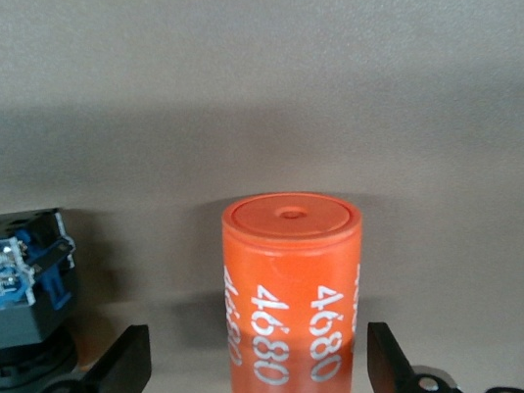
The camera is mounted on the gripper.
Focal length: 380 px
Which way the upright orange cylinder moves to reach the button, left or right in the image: left.
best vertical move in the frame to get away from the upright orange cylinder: down
